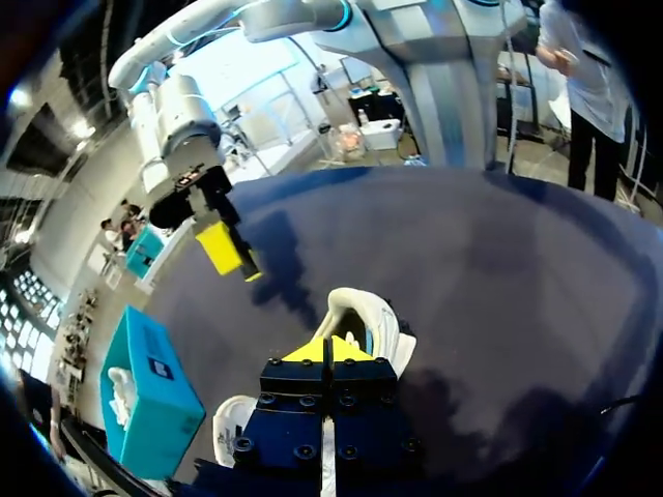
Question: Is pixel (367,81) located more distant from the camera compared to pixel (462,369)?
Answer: Yep

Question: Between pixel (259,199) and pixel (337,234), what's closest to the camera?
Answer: Pixel (337,234)

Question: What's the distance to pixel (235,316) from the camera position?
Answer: Approximately 392 mm

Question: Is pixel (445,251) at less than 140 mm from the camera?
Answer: Nope

